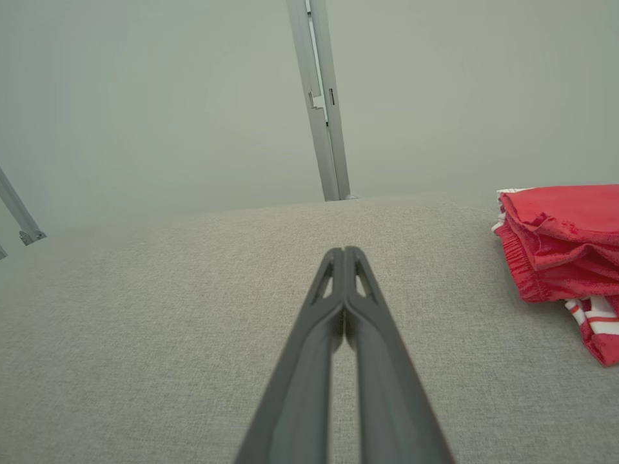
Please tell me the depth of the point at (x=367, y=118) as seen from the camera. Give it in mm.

720mm

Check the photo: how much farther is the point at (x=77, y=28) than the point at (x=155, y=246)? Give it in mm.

277mm

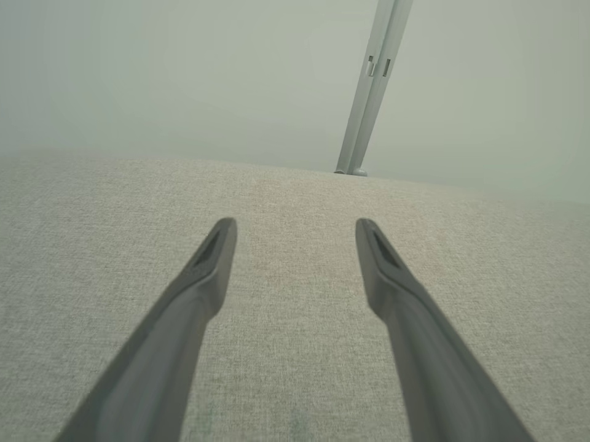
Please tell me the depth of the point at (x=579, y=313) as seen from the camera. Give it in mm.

260mm

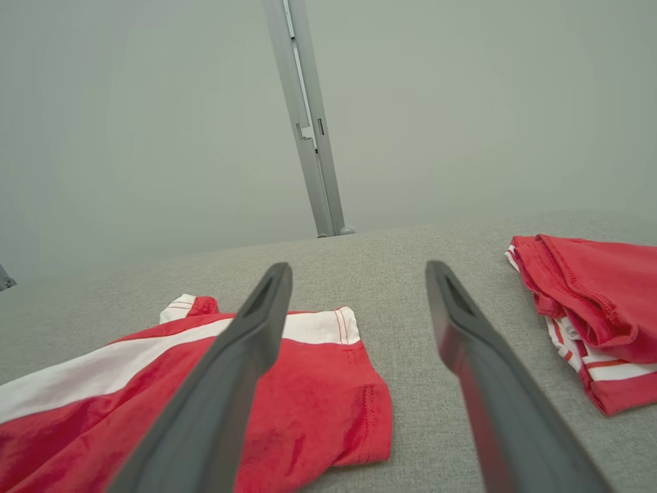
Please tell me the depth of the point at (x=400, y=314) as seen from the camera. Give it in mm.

306mm

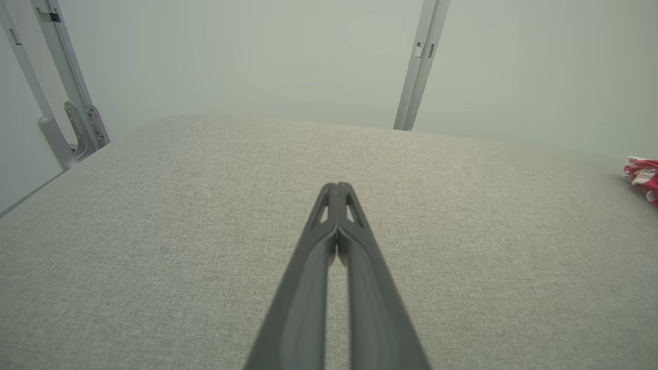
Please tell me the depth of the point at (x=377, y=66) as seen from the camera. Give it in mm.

705mm

